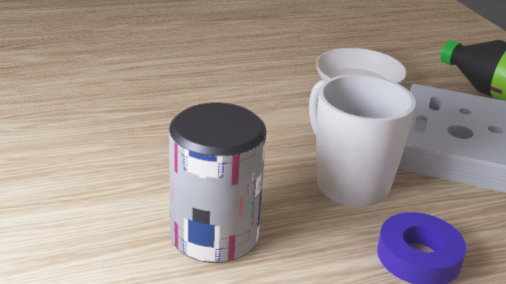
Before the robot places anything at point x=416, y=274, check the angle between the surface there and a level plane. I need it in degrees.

90°

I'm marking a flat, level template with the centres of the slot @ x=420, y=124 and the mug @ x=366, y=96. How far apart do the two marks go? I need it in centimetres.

10.2 cm

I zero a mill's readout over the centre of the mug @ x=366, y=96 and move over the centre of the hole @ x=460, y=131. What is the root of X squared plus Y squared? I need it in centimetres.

12.6 cm

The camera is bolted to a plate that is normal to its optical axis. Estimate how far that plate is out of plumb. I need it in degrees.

33°

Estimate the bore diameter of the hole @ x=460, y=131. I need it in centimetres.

2.6 cm

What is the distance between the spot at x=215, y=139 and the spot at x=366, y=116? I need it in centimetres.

20.6 cm

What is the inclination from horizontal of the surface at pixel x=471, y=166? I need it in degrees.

90°

